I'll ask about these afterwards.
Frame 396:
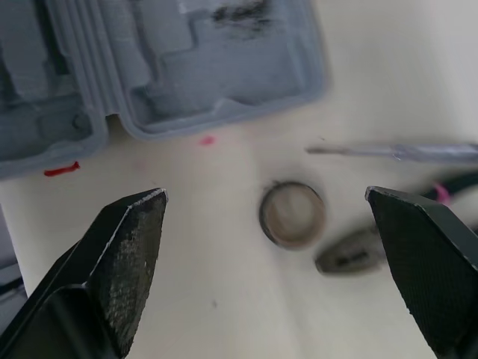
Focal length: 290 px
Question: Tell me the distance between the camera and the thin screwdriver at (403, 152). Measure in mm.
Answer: 189 mm

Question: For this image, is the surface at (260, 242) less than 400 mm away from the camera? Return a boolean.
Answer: true

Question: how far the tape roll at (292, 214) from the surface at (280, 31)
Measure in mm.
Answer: 106 mm

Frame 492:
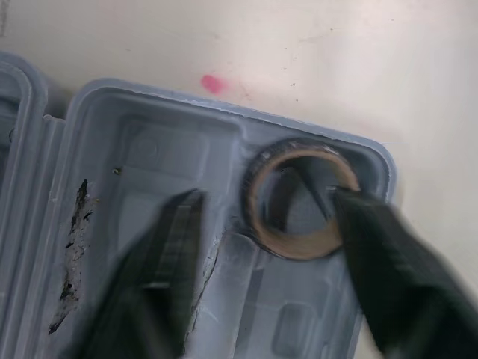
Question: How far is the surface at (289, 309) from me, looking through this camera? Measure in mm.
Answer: 113 mm

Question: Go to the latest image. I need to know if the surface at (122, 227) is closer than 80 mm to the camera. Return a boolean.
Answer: false

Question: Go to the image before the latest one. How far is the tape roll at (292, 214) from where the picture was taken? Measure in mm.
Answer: 178 mm

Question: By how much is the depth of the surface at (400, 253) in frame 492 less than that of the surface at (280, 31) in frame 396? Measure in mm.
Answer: 100 mm

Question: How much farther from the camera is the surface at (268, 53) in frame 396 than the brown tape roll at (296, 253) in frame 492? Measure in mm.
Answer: 57 mm

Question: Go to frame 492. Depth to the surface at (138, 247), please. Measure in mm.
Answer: 72 mm

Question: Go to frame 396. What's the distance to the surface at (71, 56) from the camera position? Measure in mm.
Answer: 146 mm

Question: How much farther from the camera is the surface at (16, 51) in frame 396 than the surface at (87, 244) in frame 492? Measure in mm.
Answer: 36 mm

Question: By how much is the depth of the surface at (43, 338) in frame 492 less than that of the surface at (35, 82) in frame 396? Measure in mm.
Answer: 44 mm

